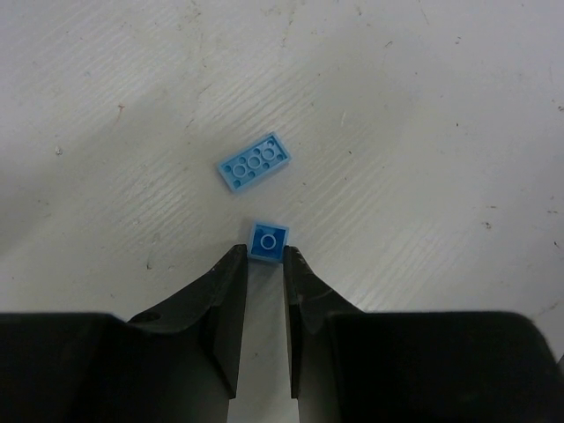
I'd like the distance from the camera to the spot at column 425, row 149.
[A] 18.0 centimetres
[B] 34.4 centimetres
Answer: A
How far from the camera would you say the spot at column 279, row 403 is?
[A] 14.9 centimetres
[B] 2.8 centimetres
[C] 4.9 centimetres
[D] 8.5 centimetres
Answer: A
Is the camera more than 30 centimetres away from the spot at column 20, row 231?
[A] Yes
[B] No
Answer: B
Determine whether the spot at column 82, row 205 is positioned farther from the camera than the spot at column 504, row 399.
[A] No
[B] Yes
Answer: B
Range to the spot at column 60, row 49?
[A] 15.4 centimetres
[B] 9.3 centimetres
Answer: A
